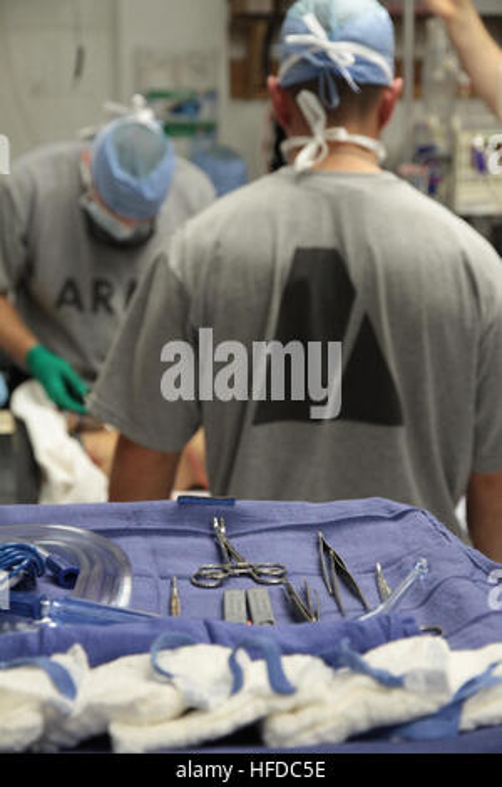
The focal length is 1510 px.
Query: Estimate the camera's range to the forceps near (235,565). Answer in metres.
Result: approximately 1.5 m
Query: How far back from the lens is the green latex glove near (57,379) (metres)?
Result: approximately 2.9 m
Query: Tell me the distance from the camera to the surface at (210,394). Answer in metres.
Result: approximately 2.1 m
